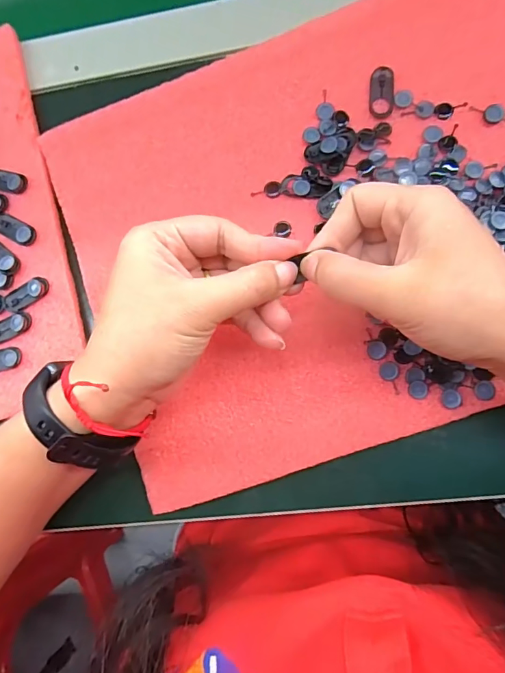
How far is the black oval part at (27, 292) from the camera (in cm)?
29.5
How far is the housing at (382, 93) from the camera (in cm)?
28.0
